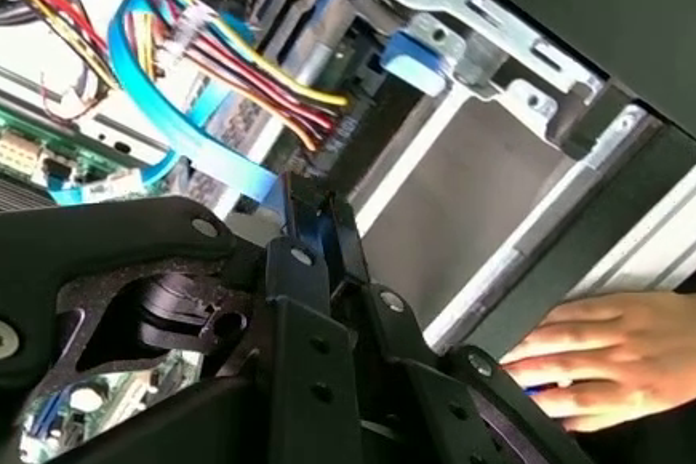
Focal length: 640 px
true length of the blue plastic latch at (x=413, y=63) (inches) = 0.7
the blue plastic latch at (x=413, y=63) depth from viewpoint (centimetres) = 16.0
